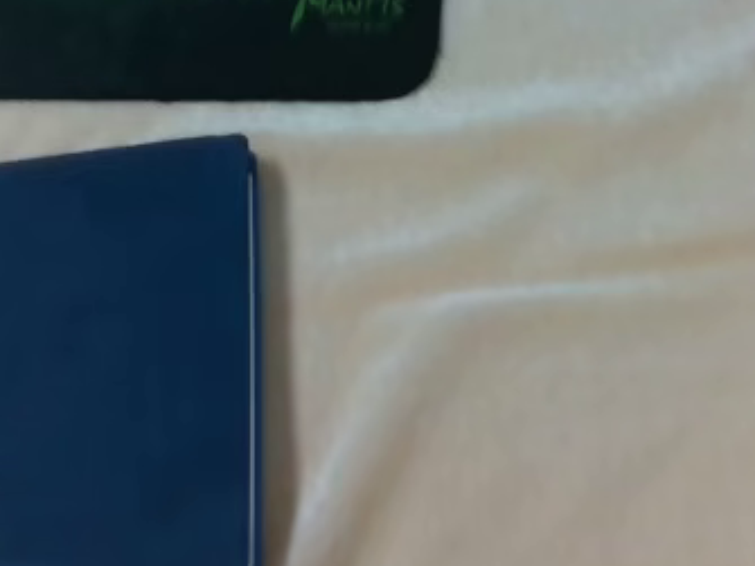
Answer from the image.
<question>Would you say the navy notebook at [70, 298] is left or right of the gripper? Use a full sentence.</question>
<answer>To bring the tool in line with the navy notebook at [70, 298], nudge it left.</answer>
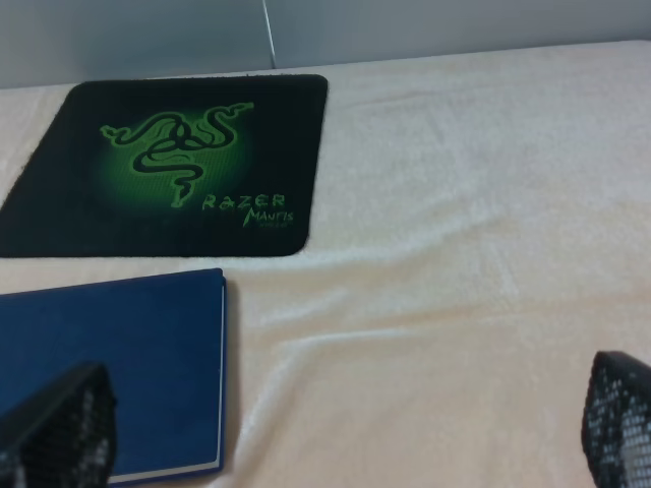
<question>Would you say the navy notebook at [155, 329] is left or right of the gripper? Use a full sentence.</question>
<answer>To bring the tool in line with the navy notebook at [155, 329], nudge it left.</answer>
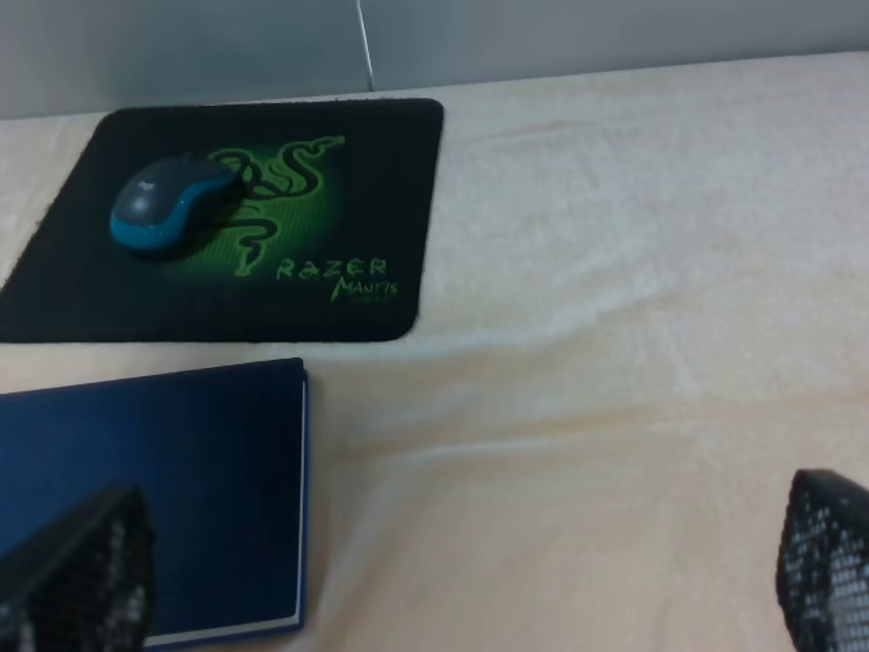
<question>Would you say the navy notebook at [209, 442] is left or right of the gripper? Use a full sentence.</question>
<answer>To bring the tool in line with the navy notebook at [209, 442], nudge it left.</answer>
